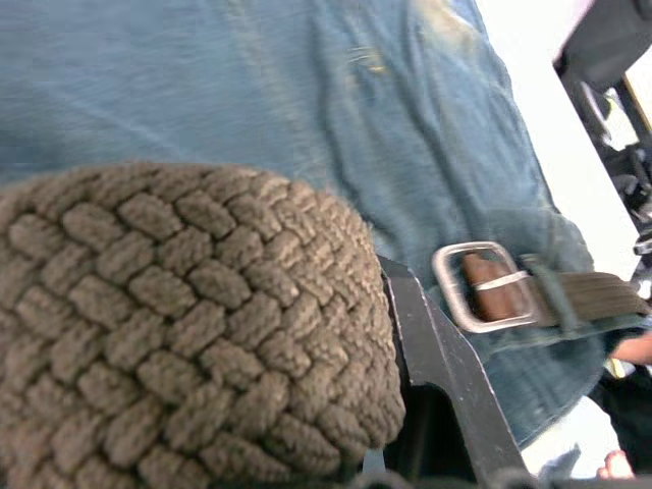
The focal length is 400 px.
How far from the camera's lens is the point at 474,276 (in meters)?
0.203

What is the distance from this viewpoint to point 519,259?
0.801ft

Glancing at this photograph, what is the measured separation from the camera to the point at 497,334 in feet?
0.644

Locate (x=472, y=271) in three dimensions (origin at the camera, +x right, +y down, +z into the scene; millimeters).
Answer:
(77, 14, 205)

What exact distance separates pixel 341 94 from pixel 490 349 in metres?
0.147

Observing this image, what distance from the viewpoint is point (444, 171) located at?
0.754ft

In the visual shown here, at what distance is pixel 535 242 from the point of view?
0.863 ft

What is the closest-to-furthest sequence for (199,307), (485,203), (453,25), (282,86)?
(199,307) → (282,86) → (485,203) → (453,25)

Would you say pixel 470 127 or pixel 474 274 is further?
pixel 470 127

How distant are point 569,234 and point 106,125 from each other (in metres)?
0.300

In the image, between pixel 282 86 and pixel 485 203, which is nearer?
pixel 282 86

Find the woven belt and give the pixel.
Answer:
(195,326)

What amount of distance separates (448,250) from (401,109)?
0.291ft

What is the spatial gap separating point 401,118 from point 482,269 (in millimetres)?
95

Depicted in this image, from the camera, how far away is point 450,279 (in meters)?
0.193

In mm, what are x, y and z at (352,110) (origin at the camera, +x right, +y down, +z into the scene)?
(16, -69, 205)

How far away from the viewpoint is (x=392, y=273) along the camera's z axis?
0.075m

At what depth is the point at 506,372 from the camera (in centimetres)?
19.8
